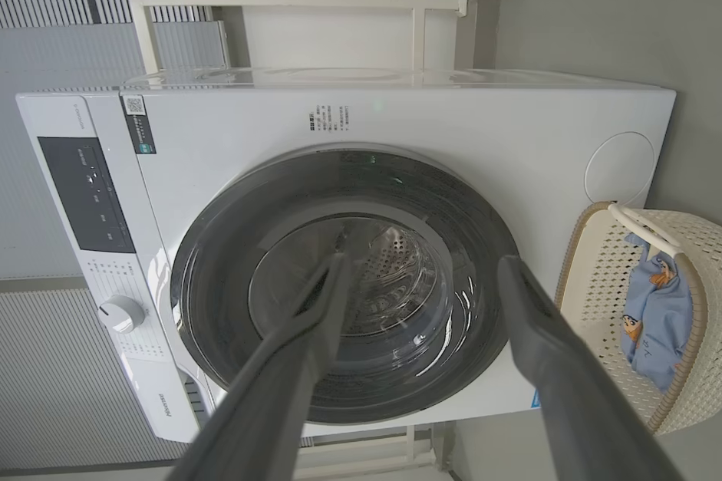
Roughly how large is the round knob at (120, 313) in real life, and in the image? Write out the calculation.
Actual span: about 5.2 cm
Opposite edges: (108, 299), (133, 327)
Apparent span = sqrt((133 - 108)^2 + (327 - 299)^2) = 38 px
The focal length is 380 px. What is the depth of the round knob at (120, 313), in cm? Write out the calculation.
Depth = focal length * actual span / apparent span = 380 * 5.2 / 38 = 52.0 cm
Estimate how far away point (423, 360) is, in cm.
59.5
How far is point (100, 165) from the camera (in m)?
0.453
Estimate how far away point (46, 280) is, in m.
1.294
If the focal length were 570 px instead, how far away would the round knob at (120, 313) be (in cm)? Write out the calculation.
Depth = focal length * actual span / apparent span = 570 * 5.2 / 38 = 78.0 cm
